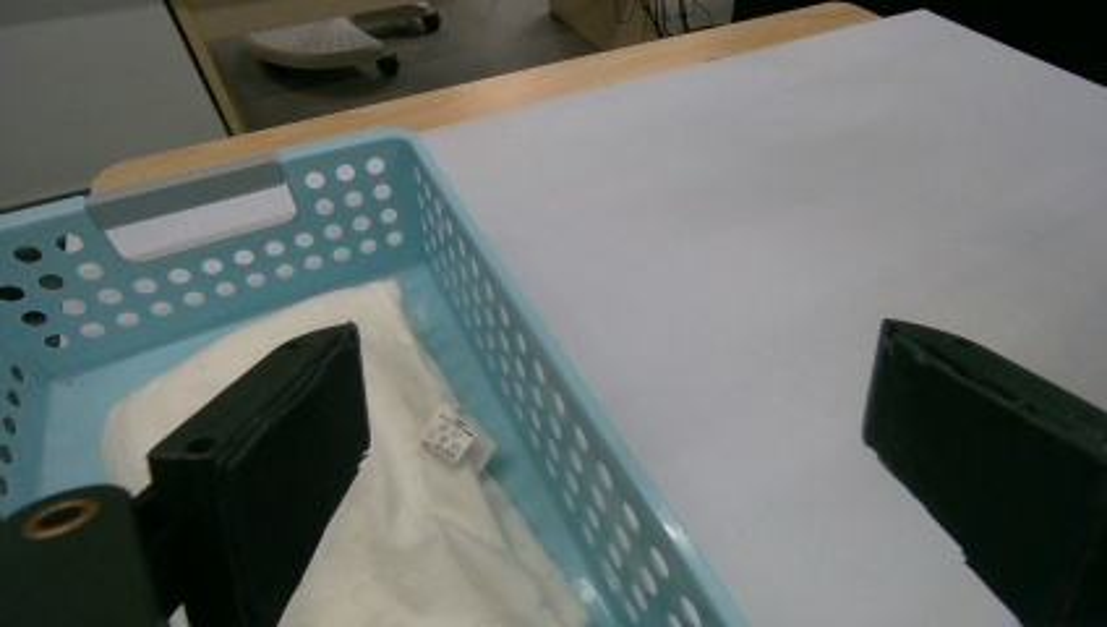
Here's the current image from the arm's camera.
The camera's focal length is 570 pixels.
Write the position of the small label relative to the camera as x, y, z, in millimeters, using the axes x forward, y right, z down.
(227, -43, 48)
